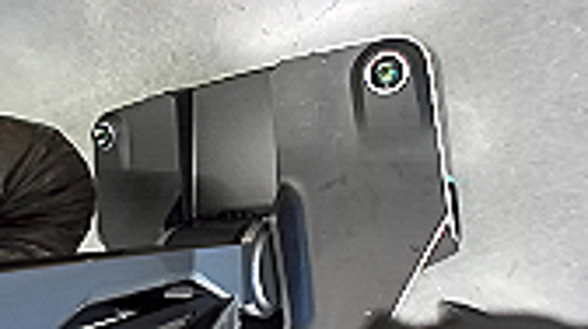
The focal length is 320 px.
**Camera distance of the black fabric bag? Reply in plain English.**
It's about 38.5 cm away.

